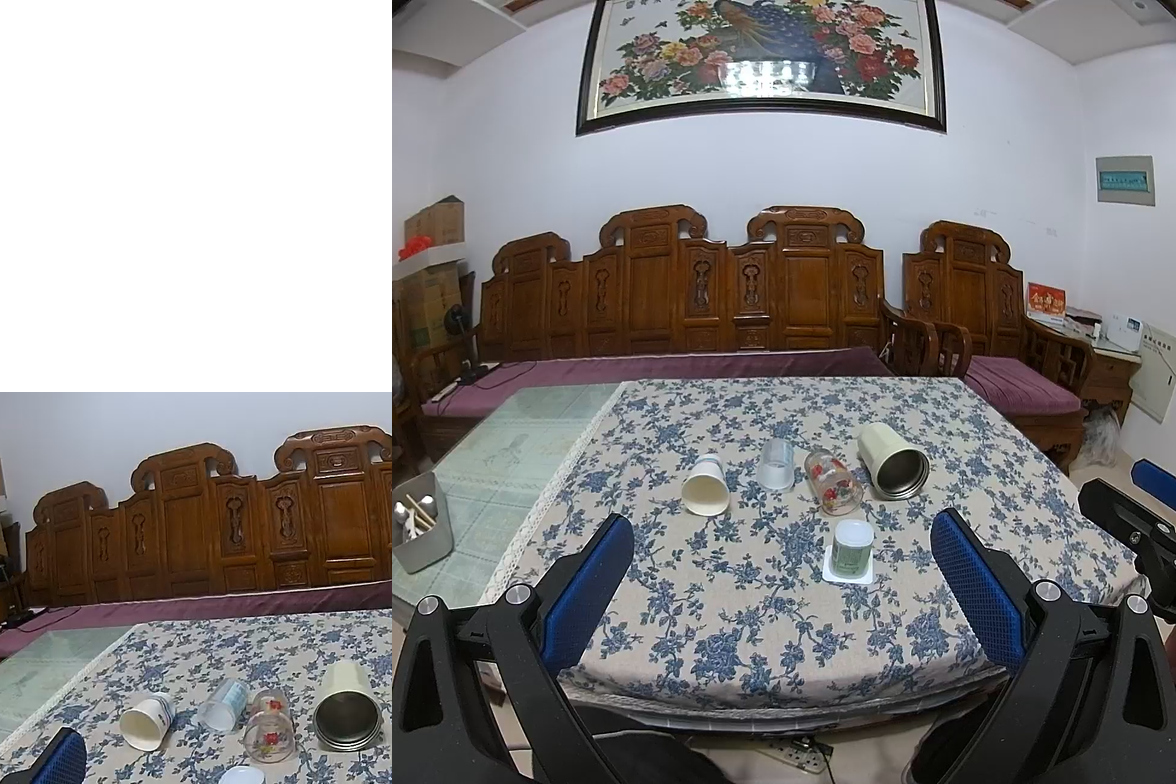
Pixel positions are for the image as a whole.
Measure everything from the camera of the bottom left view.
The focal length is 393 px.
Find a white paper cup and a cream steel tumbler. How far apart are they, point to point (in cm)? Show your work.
White paper cup: at (146, 720), depth ≈ 54.5 cm
Cream steel tumbler: at (349, 707), depth ≈ 50.8 cm
Difference across the image ≈ 28.4 cm
Depth difference = 54.5 - 50.8 = 3.7 cm
Distance = √(difference across the image² + depth difference²) = √(28.4² + 3.7²) = 28.6 cm
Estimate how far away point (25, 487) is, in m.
1.989
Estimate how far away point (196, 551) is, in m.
1.736
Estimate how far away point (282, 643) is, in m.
0.851
